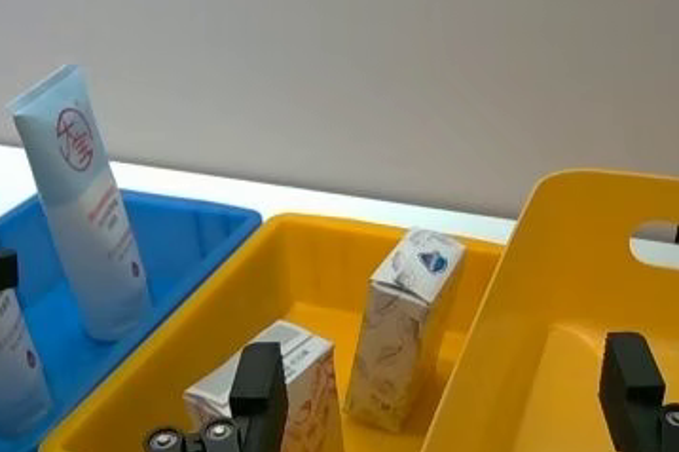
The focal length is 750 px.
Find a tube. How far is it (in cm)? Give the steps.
Position in the image: (55, 120)
Edge pixels: (47, 216), (117, 193)
Size in the image = √((117 - 47)² + (216 - 193)²) = 74 px
Actual size ≈ 4.0 cm
Distance from the camera = focal length × actual size / size in the image = 750 × 4.0 / 74 = 40.5 cm
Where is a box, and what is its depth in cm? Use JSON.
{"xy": [414, 278], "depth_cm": 37.9}
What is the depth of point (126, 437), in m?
0.370
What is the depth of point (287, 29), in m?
0.579
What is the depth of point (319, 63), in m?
0.587
